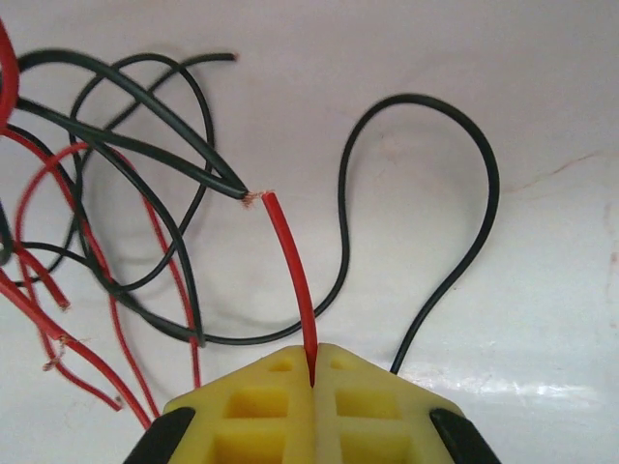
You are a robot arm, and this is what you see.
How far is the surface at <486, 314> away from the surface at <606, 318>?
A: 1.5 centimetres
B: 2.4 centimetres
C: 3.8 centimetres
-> C
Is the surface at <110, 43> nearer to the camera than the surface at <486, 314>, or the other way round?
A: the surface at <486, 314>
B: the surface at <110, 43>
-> A
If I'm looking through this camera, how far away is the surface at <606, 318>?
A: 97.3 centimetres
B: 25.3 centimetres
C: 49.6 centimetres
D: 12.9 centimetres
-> D
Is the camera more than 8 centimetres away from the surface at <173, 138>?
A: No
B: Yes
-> B
